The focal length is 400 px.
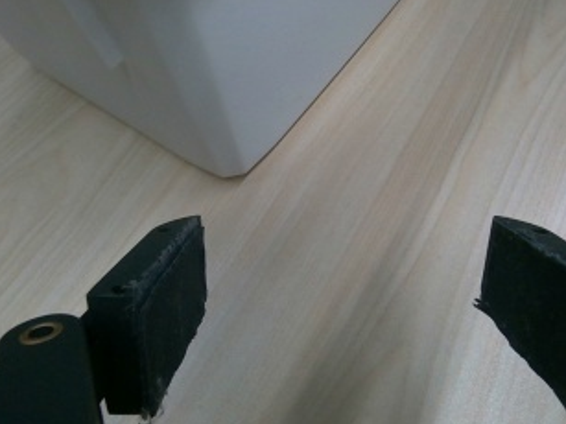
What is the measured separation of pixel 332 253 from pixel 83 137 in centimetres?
13.7

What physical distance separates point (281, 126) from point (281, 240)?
0.051 metres

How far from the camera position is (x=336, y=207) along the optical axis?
6.92 inches

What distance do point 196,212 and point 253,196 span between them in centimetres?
2.6

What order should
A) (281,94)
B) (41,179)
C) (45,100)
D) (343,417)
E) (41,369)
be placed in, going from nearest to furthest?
(41,369) → (343,417) → (281,94) → (41,179) → (45,100)

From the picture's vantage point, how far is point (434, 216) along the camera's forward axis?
0.557 ft

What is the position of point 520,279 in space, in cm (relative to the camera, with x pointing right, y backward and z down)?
(4.9, -8.0, 1.4)

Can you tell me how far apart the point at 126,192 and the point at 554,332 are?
17.3cm

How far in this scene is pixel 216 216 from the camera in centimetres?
18.0

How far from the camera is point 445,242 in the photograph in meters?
0.164

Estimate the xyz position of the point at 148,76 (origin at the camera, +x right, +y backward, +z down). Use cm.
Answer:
(-4.3, -13.0, -4.3)

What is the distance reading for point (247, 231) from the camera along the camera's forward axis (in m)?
0.175

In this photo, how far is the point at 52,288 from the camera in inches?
6.80

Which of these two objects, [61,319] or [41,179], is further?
[41,179]

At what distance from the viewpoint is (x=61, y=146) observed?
20.4 centimetres

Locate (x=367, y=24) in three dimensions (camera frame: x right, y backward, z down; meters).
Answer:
(0.044, -0.202, -0.096)

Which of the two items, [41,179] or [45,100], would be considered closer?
[41,179]

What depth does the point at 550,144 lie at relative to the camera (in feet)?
0.588

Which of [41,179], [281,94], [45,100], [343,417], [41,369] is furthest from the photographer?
[45,100]

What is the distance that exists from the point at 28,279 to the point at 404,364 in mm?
158

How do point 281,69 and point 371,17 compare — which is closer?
point 281,69

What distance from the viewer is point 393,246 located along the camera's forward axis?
16.6 cm
